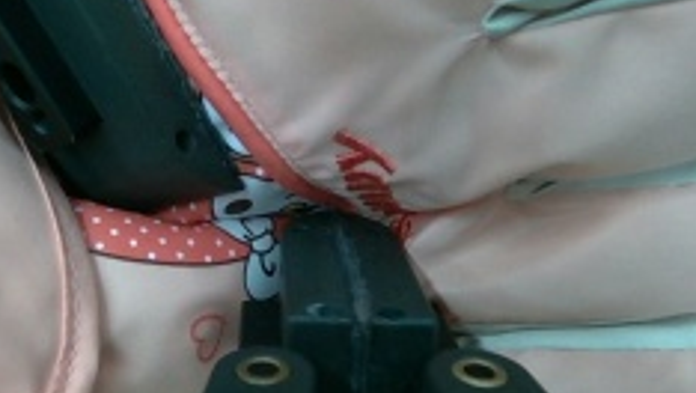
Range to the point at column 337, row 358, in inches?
3.0 in.
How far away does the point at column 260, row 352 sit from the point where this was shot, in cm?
It's 7.2 cm away.
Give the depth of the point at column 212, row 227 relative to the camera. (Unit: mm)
106 mm.
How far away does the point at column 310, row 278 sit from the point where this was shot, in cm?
It's 8.2 cm away.
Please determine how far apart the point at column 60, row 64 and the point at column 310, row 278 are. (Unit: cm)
~4.3 cm
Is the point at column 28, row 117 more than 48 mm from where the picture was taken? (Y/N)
Y
